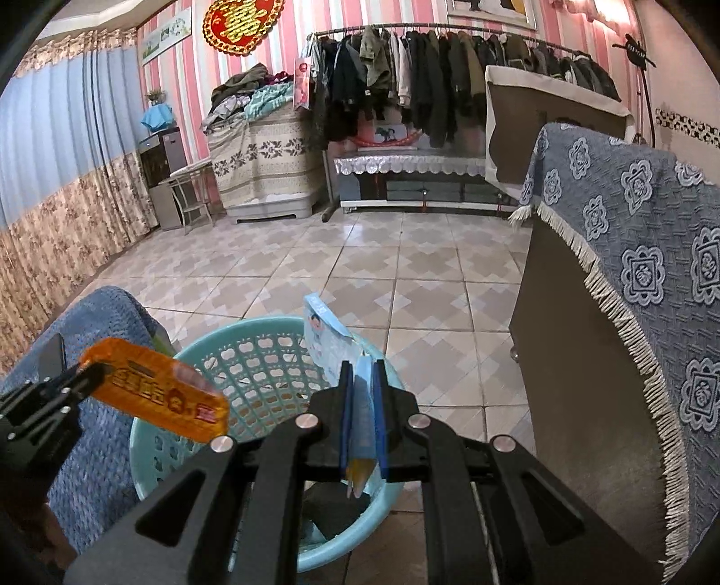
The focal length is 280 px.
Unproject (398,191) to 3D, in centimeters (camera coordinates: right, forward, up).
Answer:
(25.0, 179.6, 70.8)

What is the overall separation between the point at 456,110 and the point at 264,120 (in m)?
1.25

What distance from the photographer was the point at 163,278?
1485 mm

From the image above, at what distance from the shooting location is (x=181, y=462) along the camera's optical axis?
203mm

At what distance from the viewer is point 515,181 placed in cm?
135.2

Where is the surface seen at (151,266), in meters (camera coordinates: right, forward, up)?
(-1.617, 1.683, 0.226)

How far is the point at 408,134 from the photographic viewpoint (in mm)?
1851

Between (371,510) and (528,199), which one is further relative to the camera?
(528,199)

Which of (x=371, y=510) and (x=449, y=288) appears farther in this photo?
(x=449, y=288)

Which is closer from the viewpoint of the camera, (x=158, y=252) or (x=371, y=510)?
(x=371, y=510)

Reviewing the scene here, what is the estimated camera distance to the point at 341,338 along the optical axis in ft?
0.56

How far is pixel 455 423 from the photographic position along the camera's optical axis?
662mm

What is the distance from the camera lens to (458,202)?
1.75m

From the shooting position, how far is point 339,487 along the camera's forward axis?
0.30 m

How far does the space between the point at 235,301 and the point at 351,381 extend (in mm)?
1232

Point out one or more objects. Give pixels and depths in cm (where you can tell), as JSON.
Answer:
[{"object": "basket", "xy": [256, 373], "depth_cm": 31.2}, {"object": "pale blue paper packet", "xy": [326, 338], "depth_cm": 19.0}, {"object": "blue patterned cloth", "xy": [630, 234]}, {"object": "clothes rack", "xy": [450, 76], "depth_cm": 117.5}]

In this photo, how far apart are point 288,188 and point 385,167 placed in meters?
0.69

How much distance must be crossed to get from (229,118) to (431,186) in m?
1.50
